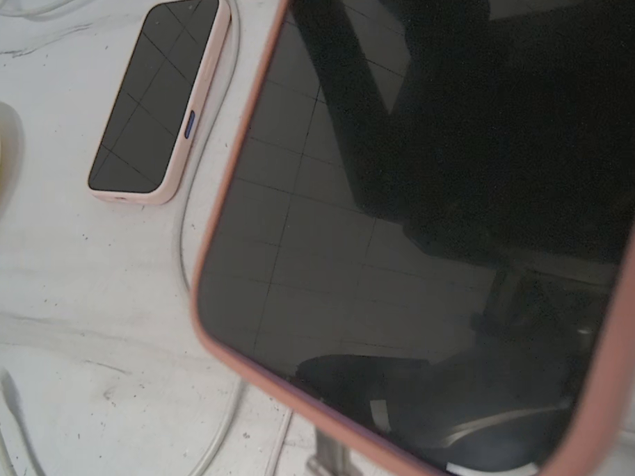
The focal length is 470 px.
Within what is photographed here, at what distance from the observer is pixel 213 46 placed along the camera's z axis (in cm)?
33.7

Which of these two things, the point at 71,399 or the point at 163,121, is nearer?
the point at 71,399

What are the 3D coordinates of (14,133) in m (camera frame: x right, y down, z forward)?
(-0.253, -0.079, 0.412)

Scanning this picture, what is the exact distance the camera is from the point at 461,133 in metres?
0.076

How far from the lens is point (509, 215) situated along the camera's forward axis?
6.6cm

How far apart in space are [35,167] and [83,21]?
0.433ft

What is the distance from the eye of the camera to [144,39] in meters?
0.367

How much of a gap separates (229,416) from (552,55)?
0.219m

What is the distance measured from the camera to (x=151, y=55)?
1.170ft

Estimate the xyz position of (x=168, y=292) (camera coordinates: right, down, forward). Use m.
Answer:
(-0.090, 0.032, 0.287)

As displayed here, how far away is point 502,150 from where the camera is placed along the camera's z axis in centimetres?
7.1

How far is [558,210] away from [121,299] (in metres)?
0.288

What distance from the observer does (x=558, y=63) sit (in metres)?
0.067

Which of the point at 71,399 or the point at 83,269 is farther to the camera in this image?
the point at 83,269

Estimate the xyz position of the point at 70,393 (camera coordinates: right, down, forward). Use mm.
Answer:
(-153, 91, 288)

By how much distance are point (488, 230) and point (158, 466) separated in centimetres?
24.1

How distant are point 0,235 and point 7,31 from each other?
0.216 m

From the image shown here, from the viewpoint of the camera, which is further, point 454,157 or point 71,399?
point 71,399

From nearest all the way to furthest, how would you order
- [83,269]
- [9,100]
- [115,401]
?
[115,401]
[83,269]
[9,100]

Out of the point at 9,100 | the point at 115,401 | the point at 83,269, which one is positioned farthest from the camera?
the point at 9,100

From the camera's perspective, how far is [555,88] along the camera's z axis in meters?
0.067

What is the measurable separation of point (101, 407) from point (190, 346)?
0.220 ft

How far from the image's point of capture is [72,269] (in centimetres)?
32.6
